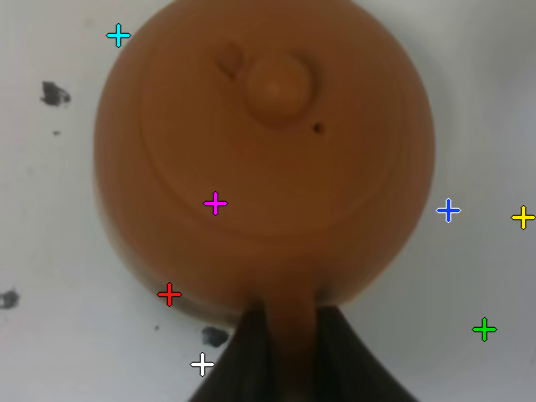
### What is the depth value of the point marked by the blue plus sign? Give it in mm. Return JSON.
{"answer_mm": 179}

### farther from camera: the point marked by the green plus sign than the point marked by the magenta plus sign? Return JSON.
{"answer": true}

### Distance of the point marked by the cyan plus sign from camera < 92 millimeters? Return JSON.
{"answer": false}

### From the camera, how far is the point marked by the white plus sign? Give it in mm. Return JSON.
{"answer_mm": 176}

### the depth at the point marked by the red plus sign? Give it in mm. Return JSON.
{"answer_mm": 173}

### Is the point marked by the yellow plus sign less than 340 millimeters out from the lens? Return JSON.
{"answer": true}

